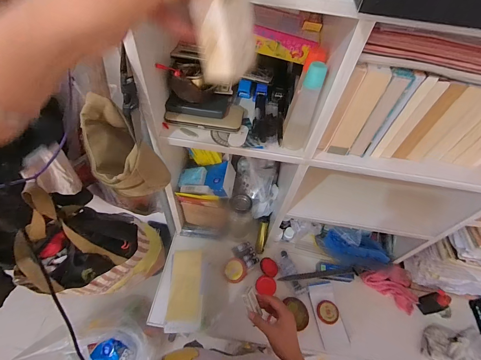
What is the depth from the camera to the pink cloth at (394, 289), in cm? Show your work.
Opposite edges: (361, 273), (413, 311)
Real size parallel to the image plane ~ 20.3 cm
Size in pixels = sqrt((413 - 361)**2 + (311 - 273)**2) = 64 px
Focal length ~ 250 px
Distance = focal length * real size / size in pixels = 250 * 20.3 / 64 = 79.3 cm
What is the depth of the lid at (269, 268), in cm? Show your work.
Opposite edges: (269, 257), (269, 277)
Real size parallel to the image plane ~ 6.2 cm
Size in pixels = 277 - 257 = 20 px
Distance = focal length * real size / size in pixels = 250 * 6.2 / 20 = 77.5 cm
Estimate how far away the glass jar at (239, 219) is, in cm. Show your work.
Opposite edges: (240, 193), (239, 239)
Real size parallel to the image plane ~ 14.6 cm
Size in pixels = sqrt((240 - 239)**2 + (239 - 193)**2) = 46 px
Distance = focal length * real size / size in pixels = 250 * 14.6 / 46 = 79.3 cm
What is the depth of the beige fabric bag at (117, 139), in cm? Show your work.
Opposite edges: (86, 95), (163, 189)
Real size parallel to the image plane ~ 25.0 cm
Size in pixels = sqrt((163 - 86)**2 + (189 - 95)**2) = 122 px
Distance = focal length * real size / size in pixels = 250 * 25.0 / 122 = 51.2 cm
